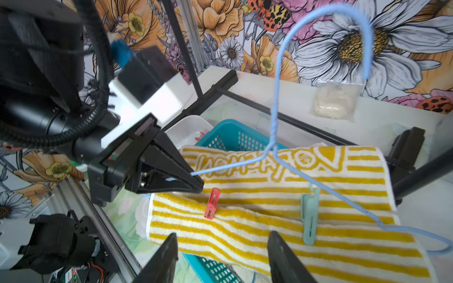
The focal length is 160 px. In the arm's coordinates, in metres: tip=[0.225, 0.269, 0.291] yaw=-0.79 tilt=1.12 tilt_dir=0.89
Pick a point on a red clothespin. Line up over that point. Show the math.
Red clothespin: at (211, 206)
Spot straight below the gripper: (247, 258)
Gap right in the picture ≈ -0.046 m
Gap up in the picture ≈ 0.058 m
Picture right, in the arm's axes = (cos(yaw), sin(yaw)) = (cos(-0.79), sin(-0.79)) = (0.704, -0.710)
Picture up, in the arm's axes = (-sin(yaw), cos(yaw)) = (0.710, 0.704)
Move = gap right × picture right + gap up × picture up = -0.046 × (0.704, -0.710) + 0.058 × (0.710, 0.704) = (0.009, 0.073) m
New position = tip + move = (0.225, 0.269) + (0.009, 0.073) = (0.234, 0.342) m
Length of the move = √(0.009² + 0.073²) = 0.074 m
Lined up already (within 0.02 m)? 0.074 ≥ 0.02, so no
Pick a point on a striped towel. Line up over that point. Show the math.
Striped towel: at (356, 252)
Spot straight below the gripper: (247, 258)
Gap right in the picture ≈ 0.131 m
Gap up in the picture ≈ 0.004 m
Picture right, in the arm's axes = (cos(yaw), sin(yaw)) = (cos(-0.79), sin(-0.79)) = (0.704, -0.710)
Picture up, in the arm's axes = (-sin(yaw), cos(yaw)) = (0.710, 0.704)
Move = gap right × picture right + gap up × picture up = 0.131 × (0.704, -0.710) + 0.004 × (0.710, 0.704) = (0.095, -0.090) m
New position = tip + move = (0.225, 0.269) + (0.095, -0.090) = (0.320, 0.179) m
Length of the move = √(0.095² + (-0.090)²) = 0.131 m
Lined up already (within 0.02 m)? 0.131 ≥ 0.02, so no
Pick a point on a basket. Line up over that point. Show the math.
Basket: at (232, 137)
Spot straight below the gripper: (247, 258)
Gap right in the picture ≈ -0.025 m
Gap up in the picture ≈ 0.256 m
Picture right, in the arm's axes = (cos(yaw), sin(yaw)) = (cos(-0.79), sin(-0.79)) = (0.704, -0.710)
Picture up, in the arm's axes = (-sin(yaw), cos(yaw)) = (0.710, 0.704)
Move = gap right × picture right + gap up × picture up = -0.025 × (0.704, -0.710) + 0.256 × (0.710, 0.704) = (0.164, 0.198) m
New position = tip + move = (0.225, 0.269) + (0.164, 0.198) = (0.389, 0.467) m
Length of the move = √(0.164² + 0.198²) = 0.257 m
Lined up already (within 0.02 m)? 0.257 ≥ 0.02, so no
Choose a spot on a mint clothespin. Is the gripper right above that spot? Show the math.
Mint clothespin: at (310, 201)
Spot straight below the gripper: (247, 258)
Gap right in the picture ≈ 0.088 m
Gap up in the picture ≈ 0.055 m
Picture right, in the arm's axes = (cos(yaw), sin(yaw)) = (cos(-0.79), sin(-0.79)) = (0.704, -0.710)
Picture up, in the arm's axes = (-sin(yaw), cos(yaw)) = (0.710, 0.704)
Move = gap right × picture right + gap up × picture up = 0.088 × (0.704, -0.710) + 0.055 × (0.710, 0.704) = (0.101, -0.024) m
New position = tip + move = (0.225, 0.269) + (0.101, -0.024) = (0.326, 0.245) m
Length of the move = √(0.101² + (-0.024)²) = 0.104 m
Lined up (within 0.02 m)? 0.104 ≥ 0.02, so no
